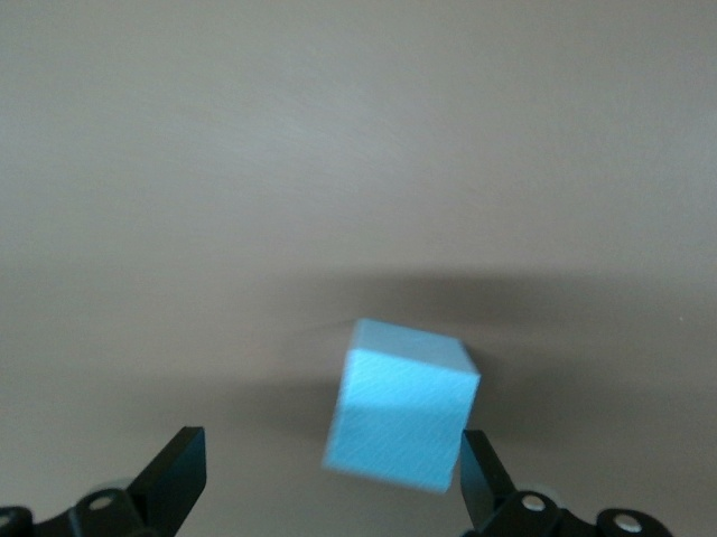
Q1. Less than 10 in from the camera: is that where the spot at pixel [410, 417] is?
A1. Yep.

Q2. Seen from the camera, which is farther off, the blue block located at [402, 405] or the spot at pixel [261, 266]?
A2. The spot at pixel [261, 266].

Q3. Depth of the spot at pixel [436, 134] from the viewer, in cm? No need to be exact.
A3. Around 23 cm.

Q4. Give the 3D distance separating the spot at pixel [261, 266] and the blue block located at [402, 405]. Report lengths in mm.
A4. Around 117 mm.

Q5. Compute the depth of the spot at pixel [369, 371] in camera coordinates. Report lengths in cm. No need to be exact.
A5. Around 18 cm.

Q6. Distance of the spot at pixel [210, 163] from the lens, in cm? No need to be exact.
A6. Around 24 cm.

